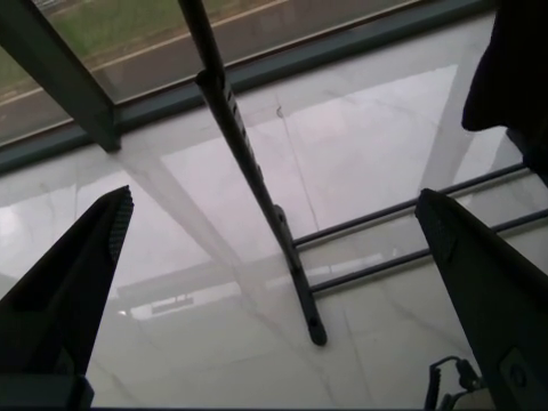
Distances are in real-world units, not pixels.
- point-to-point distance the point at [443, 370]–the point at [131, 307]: 795 mm
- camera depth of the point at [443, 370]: 867 mm
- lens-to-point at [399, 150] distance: 1095 mm
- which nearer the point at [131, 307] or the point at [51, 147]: the point at [131, 307]
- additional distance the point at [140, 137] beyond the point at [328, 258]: 234 mm
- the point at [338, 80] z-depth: 1216 mm
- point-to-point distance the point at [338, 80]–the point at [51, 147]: 998 mm
